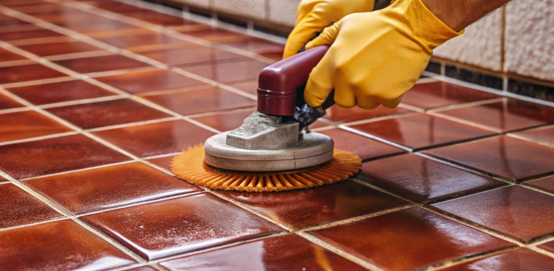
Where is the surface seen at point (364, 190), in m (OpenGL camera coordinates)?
(0.19, -0.12, -1.50)

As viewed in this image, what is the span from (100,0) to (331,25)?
12.8 feet

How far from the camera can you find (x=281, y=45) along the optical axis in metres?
3.46

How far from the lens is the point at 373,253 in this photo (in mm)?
1174

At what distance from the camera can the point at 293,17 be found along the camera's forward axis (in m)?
3.43

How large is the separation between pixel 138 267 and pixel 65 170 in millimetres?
602

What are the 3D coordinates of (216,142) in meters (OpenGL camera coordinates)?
(-0.14, -0.02, -1.59)

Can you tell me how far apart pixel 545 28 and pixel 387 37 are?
3.66 feet

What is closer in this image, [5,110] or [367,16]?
[367,16]

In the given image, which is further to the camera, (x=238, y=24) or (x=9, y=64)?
(x=238, y=24)

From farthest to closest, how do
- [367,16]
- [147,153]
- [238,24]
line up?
[238,24] → [147,153] → [367,16]

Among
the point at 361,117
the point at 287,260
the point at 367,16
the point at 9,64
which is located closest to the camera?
the point at 287,260

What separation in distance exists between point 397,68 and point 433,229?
0.35 m

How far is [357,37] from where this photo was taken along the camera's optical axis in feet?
4.66

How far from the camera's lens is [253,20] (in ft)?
12.5

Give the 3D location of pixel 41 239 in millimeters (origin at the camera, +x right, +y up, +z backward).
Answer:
(-436, -192, -1261)

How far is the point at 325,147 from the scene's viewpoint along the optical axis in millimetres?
1582

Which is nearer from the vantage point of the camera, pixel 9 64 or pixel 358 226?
pixel 358 226

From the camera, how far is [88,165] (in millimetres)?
1693

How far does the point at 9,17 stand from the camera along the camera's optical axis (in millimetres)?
4250

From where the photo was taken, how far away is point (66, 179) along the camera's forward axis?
1586 mm

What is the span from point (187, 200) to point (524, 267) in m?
0.69

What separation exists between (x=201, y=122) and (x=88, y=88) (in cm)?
66
